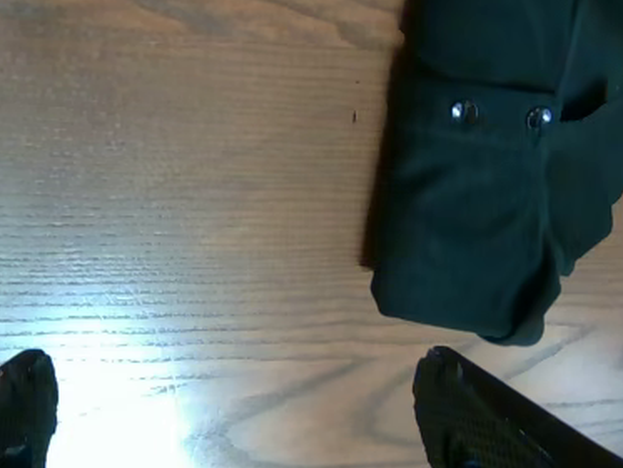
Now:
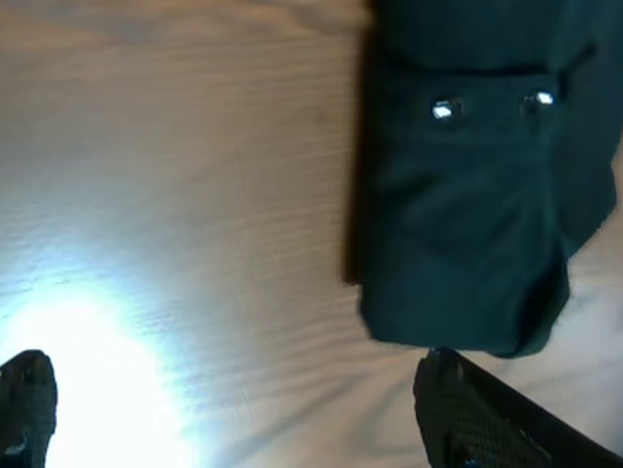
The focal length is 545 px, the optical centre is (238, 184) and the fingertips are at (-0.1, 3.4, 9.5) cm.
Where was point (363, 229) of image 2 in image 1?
[381, 214]
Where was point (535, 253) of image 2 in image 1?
[529, 252]
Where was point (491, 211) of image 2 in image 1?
[494, 206]
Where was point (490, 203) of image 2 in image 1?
[492, 198]
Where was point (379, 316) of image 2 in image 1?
[389, 291]
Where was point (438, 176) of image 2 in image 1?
[450, 168]
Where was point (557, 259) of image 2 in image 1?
[546, 259]
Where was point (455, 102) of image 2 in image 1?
[470, 105]
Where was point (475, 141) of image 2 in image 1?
[484, 142]
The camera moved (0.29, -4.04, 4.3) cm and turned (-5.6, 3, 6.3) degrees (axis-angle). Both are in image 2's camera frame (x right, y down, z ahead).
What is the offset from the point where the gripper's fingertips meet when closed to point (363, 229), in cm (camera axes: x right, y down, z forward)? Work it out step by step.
Match in image 1: (381, 214)
Lens distortion: small
Without the rotation = (381, 214) rotated by (5.6, -3, -6.3) degrees = (350, 147)
Disparity in y = 147 − 229 = -82 px
Pixels from centre = 147 − 184 = -37 px
Depth = (focal length × move down − pixels from centre × move ahead) ÷ disparity = (545 × (-4.04) − (-37) × 4.3) ÷ (-82) = (-2201.8 − (-159.1)) ÷ (-82) = -2042.7 ÷ (-82) = 24.9 cm
Right of the camera = (x − centre x) × depth ÷ focal length = (363 − 238) × 24.9 ÷ 545 = 5.7 cm
Down from the camera = (y − centre y) × depth ÷ focal length = (229 − 184) × 24.9 ÷ 545 = 2.1 cm
Offset = (right, down, depth) − fingertips = (5.7, 2.1, 24.9) − (-0.1, 3.4, 9.5) = (5.8, -1.3, 15.4) cm
Is that point where the fingertips would close? no
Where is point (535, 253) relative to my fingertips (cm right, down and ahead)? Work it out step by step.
Match in image 1: (529, 252)
Lens distortion: small
Without the rotation = (529, 252) rotated by (5.6, -3, -6.3) degrees = (495, 168)
Disparity in y = 168 − 253 = -85 px
Pixels from centre = 168 − 184 = -16 px
Depth = (focal length × move down − pixels from centre × move ahead) ÷ disparity = (545 × (-4.04) − (-16) × 4.3) ÷ (-85) = (-2201.8 − (-68.8)) ÷ (-85) = -2133 ÷ (-85) = 25.1 cm
Right of the camera = (x − centre x) × depth ÷ focal length = (535 − 238) × 25.1 ÷ 545 = 13.7 cm
Down from the camera = (y − centre y) × depth ÷ focal length = (253 − 184) × 25.1 ÷ 545 = 3.2 cm
Offset = (right, down, depth) − fingertips = (13.7, 3.2, 25.1) − (-0.1, 3.4, 9.5) = (13.8, -0.2, 15.6) cm
Is that point where the fingertips would close? no
